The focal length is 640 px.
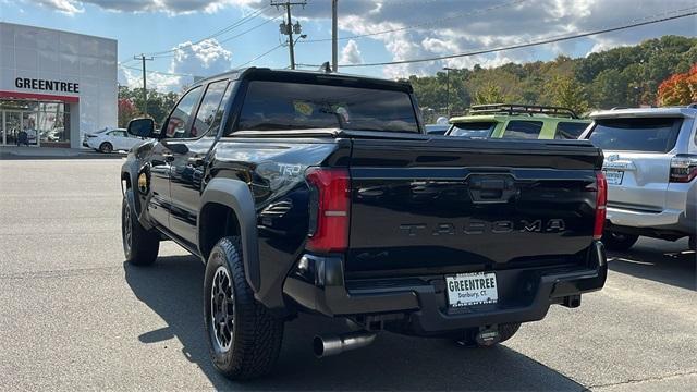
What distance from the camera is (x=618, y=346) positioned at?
4863 mm

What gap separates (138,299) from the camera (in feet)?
18.7

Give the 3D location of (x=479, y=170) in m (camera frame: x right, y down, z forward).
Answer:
(0.71, -0.14, 3.49)

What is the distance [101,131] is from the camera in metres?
37.3

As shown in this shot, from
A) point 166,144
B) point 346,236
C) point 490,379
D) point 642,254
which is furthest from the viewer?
point 642,254

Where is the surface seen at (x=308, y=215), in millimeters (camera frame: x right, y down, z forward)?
(-197, 94, 3195)

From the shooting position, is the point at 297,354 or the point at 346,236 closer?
the point at 346,236

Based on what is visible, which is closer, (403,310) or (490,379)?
(403,310)

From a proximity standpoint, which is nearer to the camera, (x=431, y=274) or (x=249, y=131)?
(x=431, y=274)

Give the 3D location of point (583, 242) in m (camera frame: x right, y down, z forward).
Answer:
(1.43, 0.28, 3.94)

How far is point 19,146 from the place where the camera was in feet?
129

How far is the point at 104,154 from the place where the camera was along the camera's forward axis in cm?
3659

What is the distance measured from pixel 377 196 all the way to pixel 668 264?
20.3 ft

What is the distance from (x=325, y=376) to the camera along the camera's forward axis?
411 centimetres

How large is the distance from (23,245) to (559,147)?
22.2 feet

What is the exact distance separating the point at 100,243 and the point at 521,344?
5.66 m

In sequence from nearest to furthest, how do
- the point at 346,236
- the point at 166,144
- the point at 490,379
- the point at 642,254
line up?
1. the point at 346,236
2. the point at 490,379
3. the point at 166,144
4. the point at 642,254

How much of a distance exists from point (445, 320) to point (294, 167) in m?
1.12

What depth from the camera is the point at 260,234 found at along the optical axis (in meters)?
3.57

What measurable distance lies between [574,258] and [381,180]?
1.52m

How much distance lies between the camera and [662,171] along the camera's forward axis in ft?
23.1

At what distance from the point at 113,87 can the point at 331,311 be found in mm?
42144

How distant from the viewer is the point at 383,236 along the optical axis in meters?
3.26
